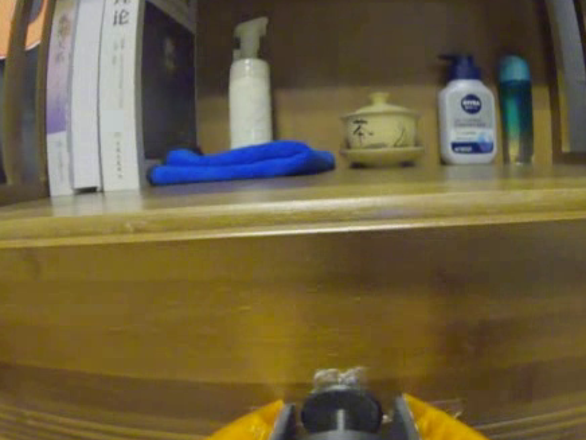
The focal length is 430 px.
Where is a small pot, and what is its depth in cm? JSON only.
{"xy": [383, 123], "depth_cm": 38.9}
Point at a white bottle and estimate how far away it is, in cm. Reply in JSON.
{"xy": [252, 82], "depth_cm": 41.1}
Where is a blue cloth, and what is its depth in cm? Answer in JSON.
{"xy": [269, 159], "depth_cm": 33.1}
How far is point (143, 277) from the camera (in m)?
0.128
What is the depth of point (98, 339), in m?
0.132
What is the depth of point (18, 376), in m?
0.135
